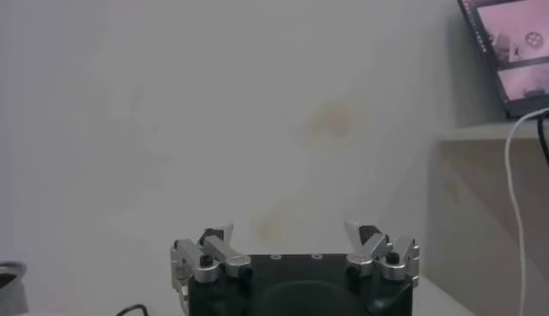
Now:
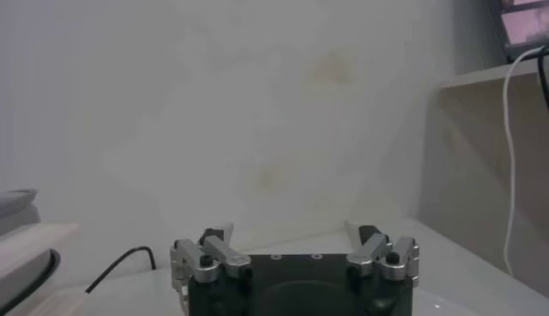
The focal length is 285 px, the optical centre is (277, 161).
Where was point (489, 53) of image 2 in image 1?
[488, 107]
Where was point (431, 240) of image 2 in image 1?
[440, 304]
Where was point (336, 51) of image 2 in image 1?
[336, 105]
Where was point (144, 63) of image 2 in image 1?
[147, 119]
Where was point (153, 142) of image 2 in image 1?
[153, 195]
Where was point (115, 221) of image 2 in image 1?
[110, 276]
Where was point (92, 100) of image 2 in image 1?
[94, 154]
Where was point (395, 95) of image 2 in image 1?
[397, 147]
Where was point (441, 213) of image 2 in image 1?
[448, 267]
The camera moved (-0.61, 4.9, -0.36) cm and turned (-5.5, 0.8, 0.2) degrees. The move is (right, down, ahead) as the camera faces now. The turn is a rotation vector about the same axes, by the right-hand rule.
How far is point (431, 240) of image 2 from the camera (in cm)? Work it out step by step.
Same point in image 1: (440, 304)
Lens distortion: small
Corrected for the turn = (440, 304) rotated by (5.5, -0.8, -0.2) degrees = (429, 270)
Parallax in y = 270 - 240 = 30 px
Pixels from centre = 270 - 161 = 109 px
Depth = (focal length * move down - pixels from centre * move ahead) / parallax = (285 * 4.9 - 109 * (-0.36)) / 30 = (1396.5 - (-39.24)) / 30 = 1435.74 / 30 = 47.9 cm
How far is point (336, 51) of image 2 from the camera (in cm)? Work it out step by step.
Same point in image 1: (336, 105)
Lens distortion: small
Corrected for the turn = (336, 105) rotated by (5.5, -0.8, -0.2) degrees = (333, 76)
Parallax in y = 76 - 51 = 25 px
Pixels from centre = 76 - 161 = -85 px
Depth = (focal length * move down - pixels from centre * move ahead) / parallax = (285 * 4.9 - (-85) * (-0.36)) / 25 = (1396.5 - 30.6) / 25 = 1365.9 / 25 = 54.6 cm
